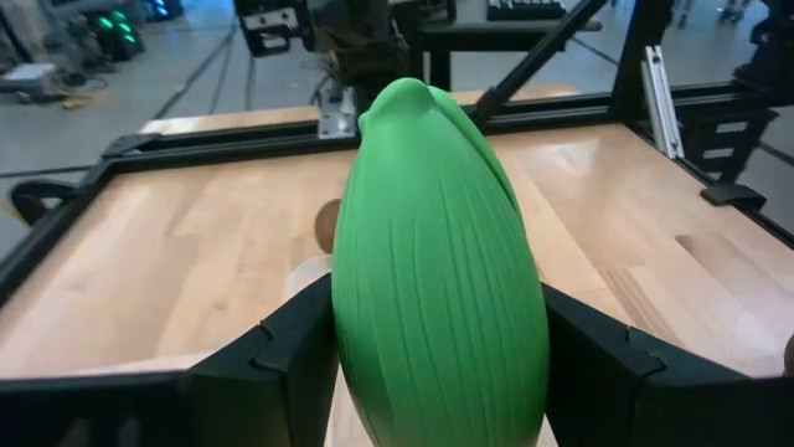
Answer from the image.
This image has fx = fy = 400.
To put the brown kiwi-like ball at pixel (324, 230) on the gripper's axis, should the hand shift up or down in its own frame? down
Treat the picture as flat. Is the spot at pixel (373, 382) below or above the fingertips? below
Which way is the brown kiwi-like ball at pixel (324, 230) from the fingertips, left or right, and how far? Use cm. 8.0 centimeters to the left
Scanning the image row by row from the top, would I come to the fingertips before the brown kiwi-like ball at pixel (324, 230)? no
